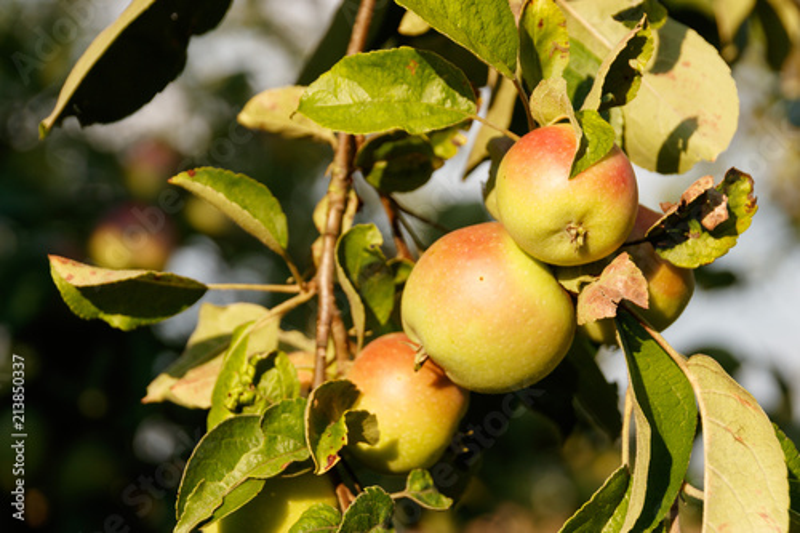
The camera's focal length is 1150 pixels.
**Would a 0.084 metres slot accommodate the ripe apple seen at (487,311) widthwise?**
yep

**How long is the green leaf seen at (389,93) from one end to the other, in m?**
0.062 metres

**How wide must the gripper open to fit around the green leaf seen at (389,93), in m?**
0.029 metres

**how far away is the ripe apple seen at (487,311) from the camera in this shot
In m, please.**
0.422 metres

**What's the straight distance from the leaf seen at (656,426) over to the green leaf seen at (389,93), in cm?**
15.4 centimetres

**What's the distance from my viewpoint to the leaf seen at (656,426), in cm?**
40.7 centimetres

